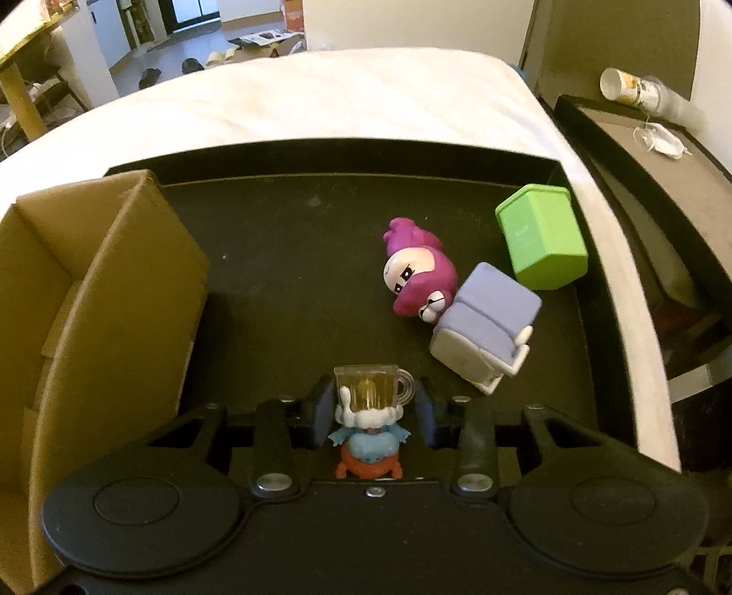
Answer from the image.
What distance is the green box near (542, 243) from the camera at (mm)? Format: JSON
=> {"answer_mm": 171}
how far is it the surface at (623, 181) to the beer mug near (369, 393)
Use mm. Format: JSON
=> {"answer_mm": 362}
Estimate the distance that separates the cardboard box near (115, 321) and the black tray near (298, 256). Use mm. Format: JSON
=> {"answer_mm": 127}
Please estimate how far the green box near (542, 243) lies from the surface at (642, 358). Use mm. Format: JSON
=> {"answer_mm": 106}
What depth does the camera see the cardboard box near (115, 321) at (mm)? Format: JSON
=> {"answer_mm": 107}
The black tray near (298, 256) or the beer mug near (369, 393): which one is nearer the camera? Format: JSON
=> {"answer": "beer mug"}
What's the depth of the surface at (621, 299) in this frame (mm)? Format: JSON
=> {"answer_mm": 188}
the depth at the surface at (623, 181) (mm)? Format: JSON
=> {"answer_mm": 285}
